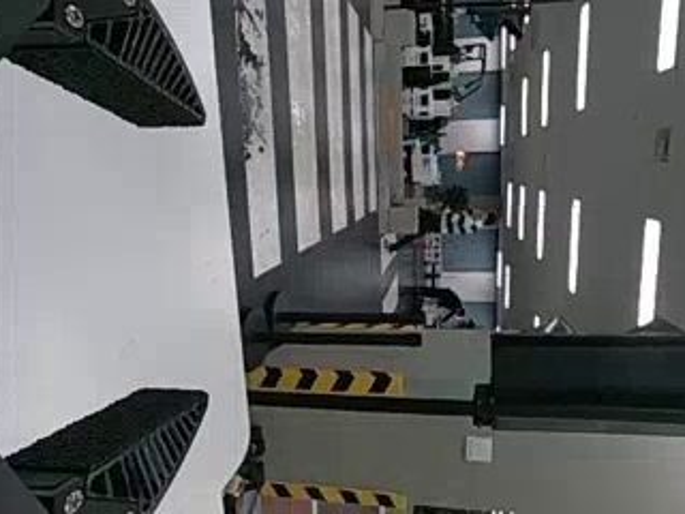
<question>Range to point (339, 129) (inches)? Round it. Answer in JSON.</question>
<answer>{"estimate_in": 169}</answer>
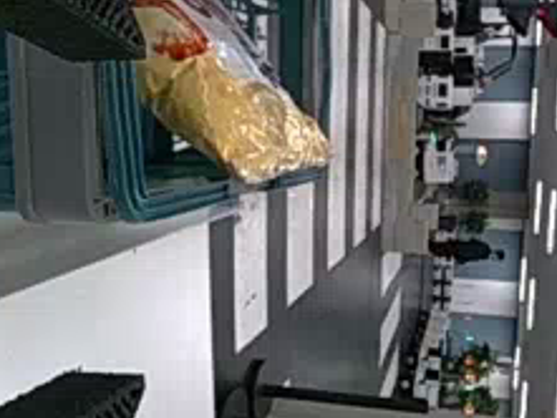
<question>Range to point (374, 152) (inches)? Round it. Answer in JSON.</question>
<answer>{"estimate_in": 229}</answer>
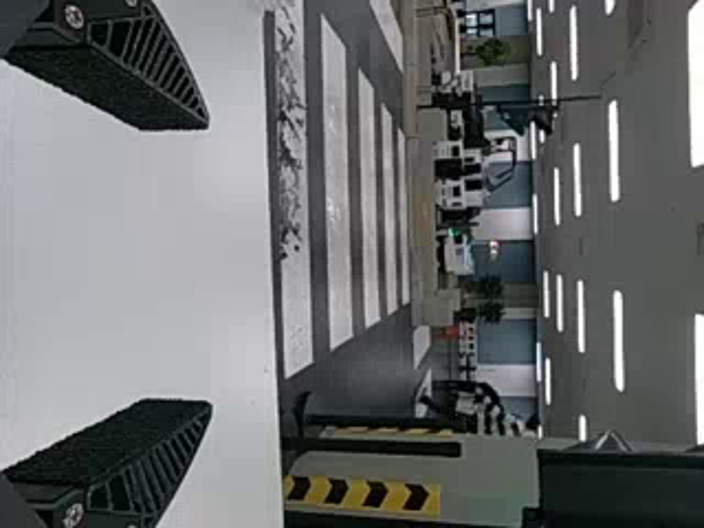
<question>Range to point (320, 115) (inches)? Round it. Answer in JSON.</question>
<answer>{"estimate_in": 123}</answer>
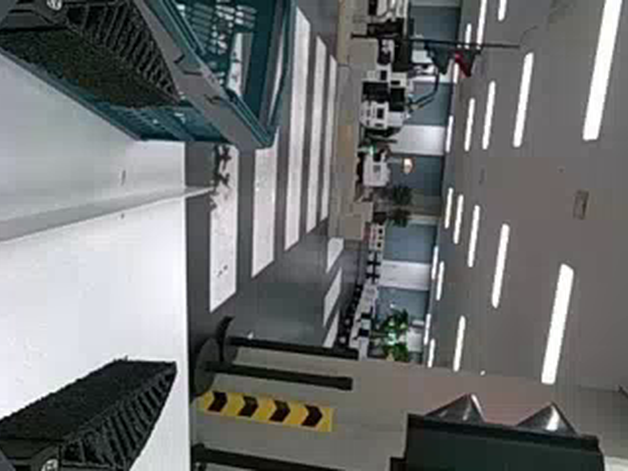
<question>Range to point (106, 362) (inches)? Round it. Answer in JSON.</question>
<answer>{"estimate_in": 19}</answer>
